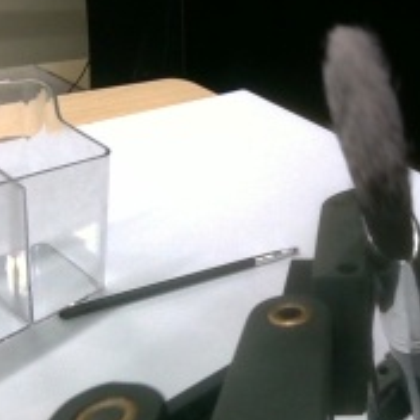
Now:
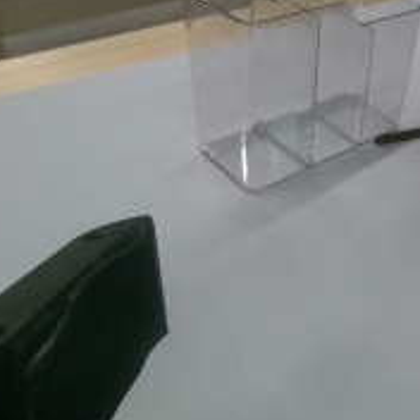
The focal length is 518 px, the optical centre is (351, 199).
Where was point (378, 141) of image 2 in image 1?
[64, 316]
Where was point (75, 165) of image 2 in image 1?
out of view
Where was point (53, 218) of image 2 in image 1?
out of view
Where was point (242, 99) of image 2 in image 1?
out of view
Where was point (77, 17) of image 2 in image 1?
out of view
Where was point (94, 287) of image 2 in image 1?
on the gripper
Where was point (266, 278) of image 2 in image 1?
out of view
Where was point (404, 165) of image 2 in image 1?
[93, 350]
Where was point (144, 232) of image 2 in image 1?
on the gripper
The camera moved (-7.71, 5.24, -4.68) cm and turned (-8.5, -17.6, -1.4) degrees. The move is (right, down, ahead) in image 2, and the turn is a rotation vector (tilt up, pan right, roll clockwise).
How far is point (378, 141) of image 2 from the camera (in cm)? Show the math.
In image 1: (64, 316)
Lens distortion: small
With the camera's turn undone = (64, 316) rotated by (8.5, 17.6, 1.4) degrees = (249, 224)
Shift in x = 249 - 378 = -129 px
Pixels from centre = 249 - 351 = -102 px
Depth = (focal length * move right - pixels from centre * move ahead) / shift = (518 * (-7.71) - (-102) * (-4.68)) / (-129) = (-3993.78 - 477.36) / (-129) = -4471.14 / (-129) = 34.7 cm
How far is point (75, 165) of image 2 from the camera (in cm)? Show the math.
In image 1: out of view, so can't triangulate
Depth by eye ≈ 29.3 cm
